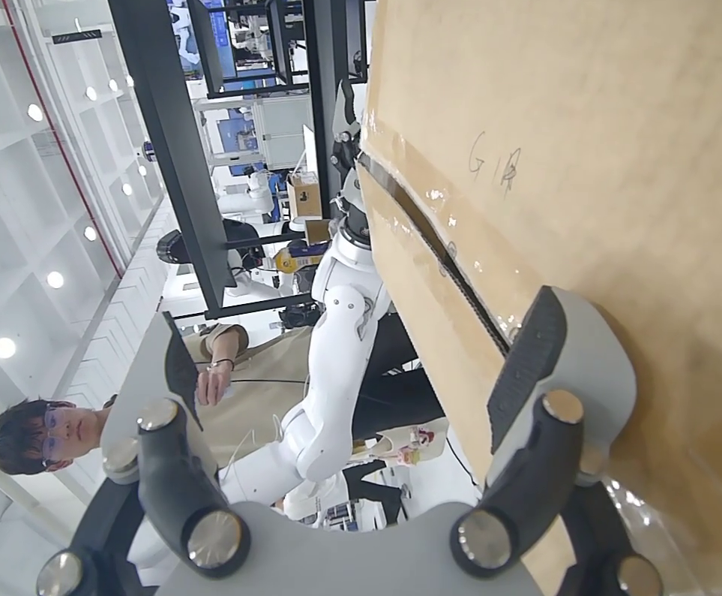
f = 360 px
Does the camera see the surface at [451, 111] from a shorter distance than the surface at [556, 205]?
(A) No
(B) Yes
Answer:
A
Camera-to-surface at [1, 304] range?
(A) 364cm
(B) 73cm
(C) 125cm
(D) 213cm
Answer:
A
What depth does the camera see the surface at [552, 406] at?
(A) 7cm
(B) 4cm
Answer:
A
What's the z-distance of the surface at [4, 217] from the camera?
(A) 753cm
(B) 530cm
(C) 1072cm
(D) 372cm
Answer:
D
